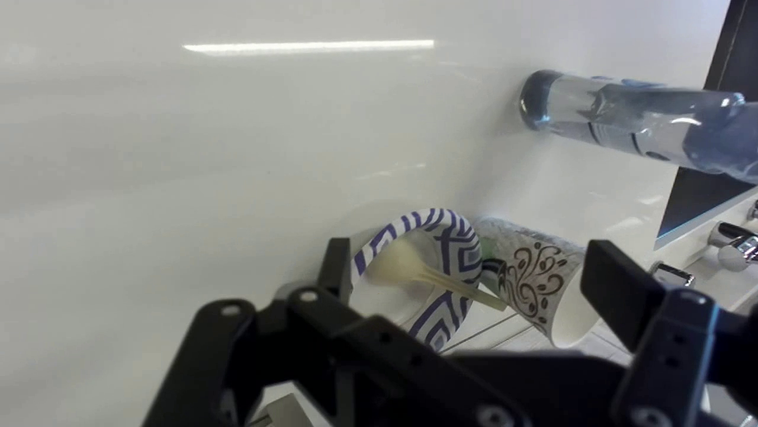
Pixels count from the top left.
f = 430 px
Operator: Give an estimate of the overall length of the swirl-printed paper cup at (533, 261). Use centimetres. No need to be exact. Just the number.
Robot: 12
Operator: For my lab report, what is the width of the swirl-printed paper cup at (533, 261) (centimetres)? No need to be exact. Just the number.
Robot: 7
